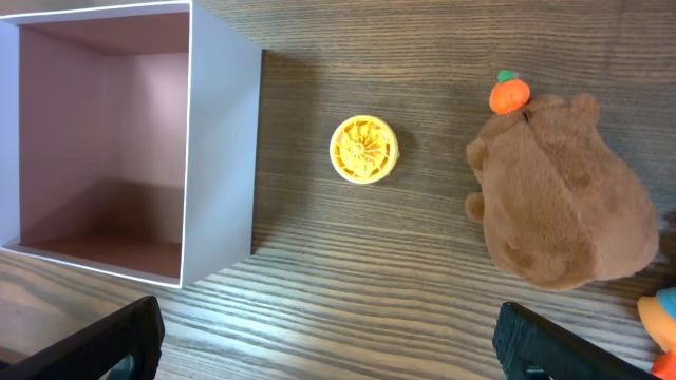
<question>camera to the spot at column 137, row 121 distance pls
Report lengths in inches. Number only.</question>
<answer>14</answer>
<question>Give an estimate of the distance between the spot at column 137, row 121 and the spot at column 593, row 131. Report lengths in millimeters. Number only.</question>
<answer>379</answer>
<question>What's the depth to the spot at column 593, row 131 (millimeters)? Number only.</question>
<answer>182</answer>
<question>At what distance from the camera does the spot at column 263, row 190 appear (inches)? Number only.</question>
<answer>12</answer>
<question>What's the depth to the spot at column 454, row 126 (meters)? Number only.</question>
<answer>0.26</answer>
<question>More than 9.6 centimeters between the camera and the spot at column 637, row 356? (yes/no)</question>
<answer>yes</answer>
